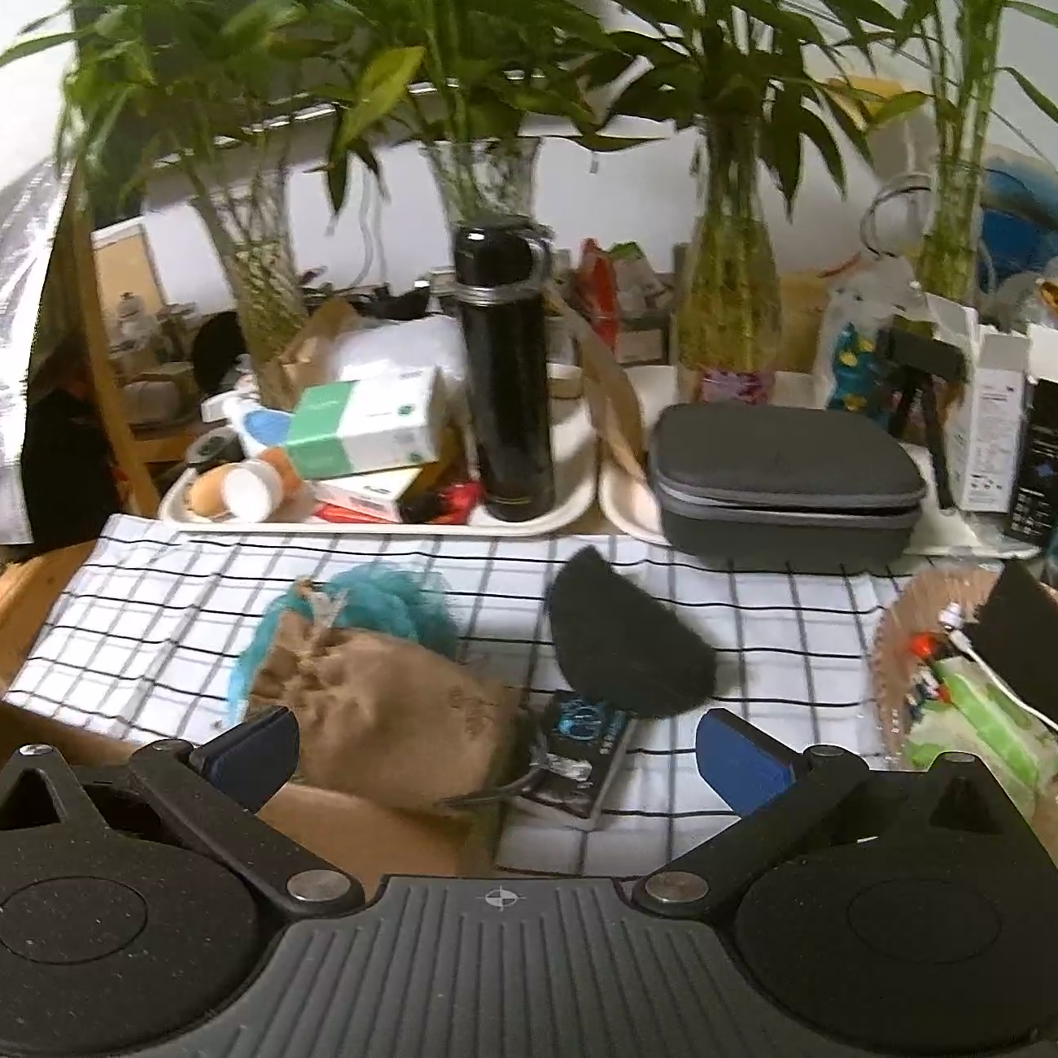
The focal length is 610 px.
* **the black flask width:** 2.2 inches
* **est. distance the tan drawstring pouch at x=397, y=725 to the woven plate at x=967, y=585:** 16.6 inches
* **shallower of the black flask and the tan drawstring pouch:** The tan drawstring pouch
